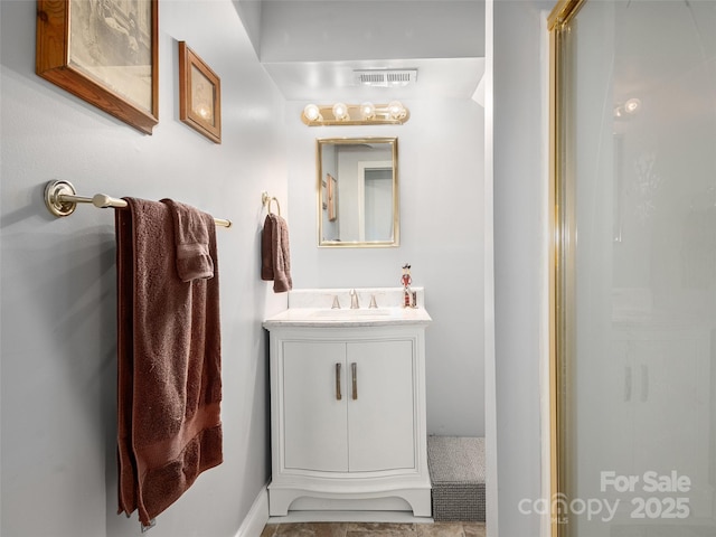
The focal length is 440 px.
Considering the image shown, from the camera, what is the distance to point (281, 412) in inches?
84.1

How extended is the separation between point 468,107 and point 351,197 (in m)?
0.90

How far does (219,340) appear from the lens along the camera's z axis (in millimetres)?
1297

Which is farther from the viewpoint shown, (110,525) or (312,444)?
(312,444)

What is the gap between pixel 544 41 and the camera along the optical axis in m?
1.30

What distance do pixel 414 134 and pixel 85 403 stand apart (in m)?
2.32

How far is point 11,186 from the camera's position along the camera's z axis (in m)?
0.72

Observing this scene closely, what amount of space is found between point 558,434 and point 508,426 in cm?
14

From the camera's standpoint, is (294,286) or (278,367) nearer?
(278,367)

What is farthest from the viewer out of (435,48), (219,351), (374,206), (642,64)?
(374,206)

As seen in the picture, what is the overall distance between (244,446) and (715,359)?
1682 mm

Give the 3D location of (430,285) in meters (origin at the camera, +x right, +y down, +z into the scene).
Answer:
(0.45, 0.11, 2.74)

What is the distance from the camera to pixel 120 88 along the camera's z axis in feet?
3.22

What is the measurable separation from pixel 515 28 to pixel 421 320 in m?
1.25

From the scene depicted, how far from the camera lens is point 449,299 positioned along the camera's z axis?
2.73 meters

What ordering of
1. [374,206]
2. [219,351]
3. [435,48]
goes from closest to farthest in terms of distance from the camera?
[219,351] → [435,48] → [374,206]

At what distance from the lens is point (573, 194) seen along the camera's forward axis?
1.16 metres

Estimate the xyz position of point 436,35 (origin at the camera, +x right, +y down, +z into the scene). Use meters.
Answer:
(0.40, -1.17, 2.21)

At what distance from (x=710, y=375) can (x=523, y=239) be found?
2.22 ft

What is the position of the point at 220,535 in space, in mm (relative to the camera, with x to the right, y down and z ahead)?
(-495, 965, 1592)

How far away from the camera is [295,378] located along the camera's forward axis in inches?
84.3

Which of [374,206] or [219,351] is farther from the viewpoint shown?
[374,206]

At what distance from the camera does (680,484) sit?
30.2 inches
